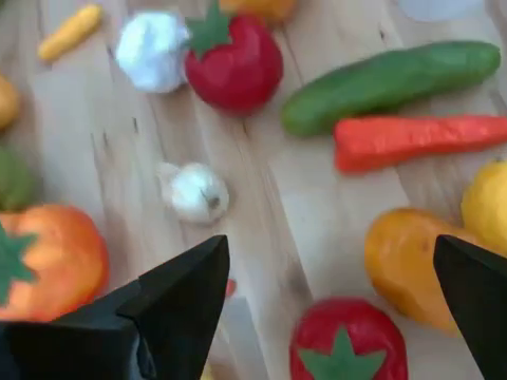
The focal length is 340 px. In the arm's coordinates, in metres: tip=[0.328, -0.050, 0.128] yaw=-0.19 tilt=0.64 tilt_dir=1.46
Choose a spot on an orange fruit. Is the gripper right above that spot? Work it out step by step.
Orange fruit: pixel (413, 263)
Where the gripper would land: (327, 277)
Offset right in the image ≈ 0.048 m
Offset up in the image ≈ 0.005 m
Image right, in the arm's axes = (cos(yaw), sin(yaw)) = (cos(-0.19), sin(-0.19)) = (0.982, -0.189)
Image up, in the arm's axes = (-sin(yaw), cos(yaw)) = (0.189, 0.982)
Move = offset right × image right + offset up × image up = 0.048 × (0.982, -0.189) + 0.005 × (0.189, 0.982) = (0.048, -0.004) m
Goal = tip + move = (0.328, -0.050) + (0.048, -0.004) = (0.376, -0.054) m
Length of the move = √(0.048² + (-0.004)²) = 0.048 m
Lined up (within 0.02 m)? 0.048 ≥ 0.02, so no
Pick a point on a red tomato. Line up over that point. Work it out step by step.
Red tomato: pixel (349, 343)
Where the gripper would land: (327, 277)
Offset right in the image ≈ 0.010 m
Offset up in the image ≈ -0.036 m
Image right, in the arm's axes = (cos(yaw), sin(yaw)) = (cos(-0.19), sin(-0.19)) = (0.982, -0.189)
Image up, in the arm's axes = (-sin(yaw), cos(yaw)) = (0.189, 0.982)
Move = offset right × image right + offset up × image up = 0.010 × (0.982, -0.189) + (-0.036) × (0.189, 0.982) = (0.003, -0.037) m
Goal = tip + move = (0.328, -0.050) + (0.003, -0.037) = (0.331, -0.087) m
Length of the move = √(0.003² + (-0.037)²) = 0.037 m
Lined up before the move (within 0.02 m)? 0.037 ≥ 0.02, so no
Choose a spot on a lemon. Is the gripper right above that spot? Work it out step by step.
Lemon: pixel (506, 206)
Where the gripper would land: (327, 277)
Offset right in the image ≈ 0.106 m
Offset up in the image ≈ 0.038 m
Image right, in the arm's axes = (cos(yaw), sin(yaw)) = (cos(-0.19), sin(-0.19)) = (0.982, -0.189)
Image up, in the arm's axes = (-sin(yaw), cos(yaw)) = (0.189, 0.982)
Move = offset right × image right + offset up × image up = 0.106 × (0.982, -0.189) + 0.038 × (0.189, 0.982) = (0.111, 0.017) m
Goal = tip + move = (0.328, -0.050) + (0.111, 0.017) = (0.439, -0.033) m
Length of the move = √(0.111² + 0.017²) = 0.112 m
Lined up (within 0.02 m)? 0.112 ≥ 0.02, so no
